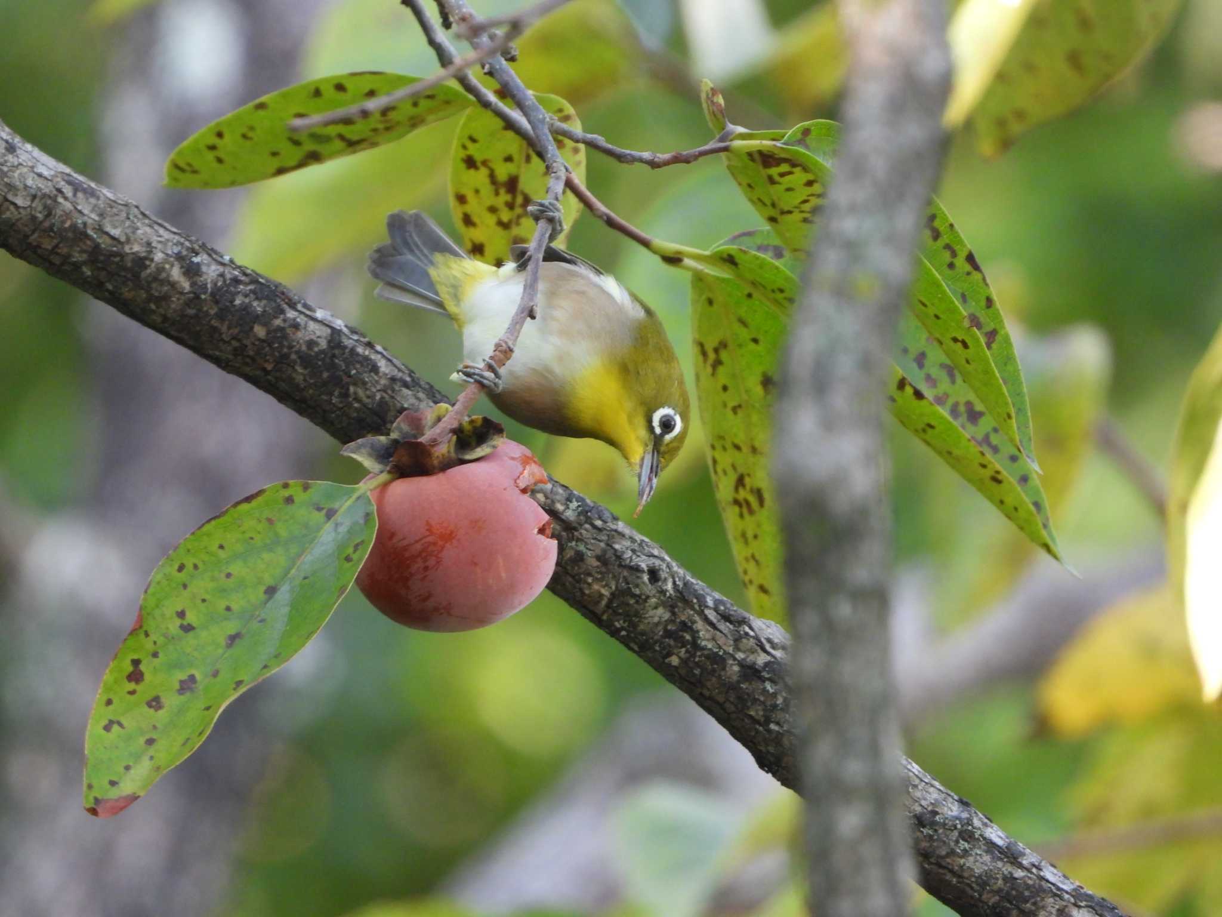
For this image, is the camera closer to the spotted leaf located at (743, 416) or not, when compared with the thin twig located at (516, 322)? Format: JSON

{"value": false}

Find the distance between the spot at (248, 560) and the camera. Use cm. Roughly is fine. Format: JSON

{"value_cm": 43}

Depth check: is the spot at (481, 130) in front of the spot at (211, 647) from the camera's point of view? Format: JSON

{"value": false}

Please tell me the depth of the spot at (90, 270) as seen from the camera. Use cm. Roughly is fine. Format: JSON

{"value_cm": 48}

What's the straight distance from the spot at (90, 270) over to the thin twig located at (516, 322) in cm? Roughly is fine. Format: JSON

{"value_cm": 12}

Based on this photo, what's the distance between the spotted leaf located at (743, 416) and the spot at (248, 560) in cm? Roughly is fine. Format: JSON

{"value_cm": 16}

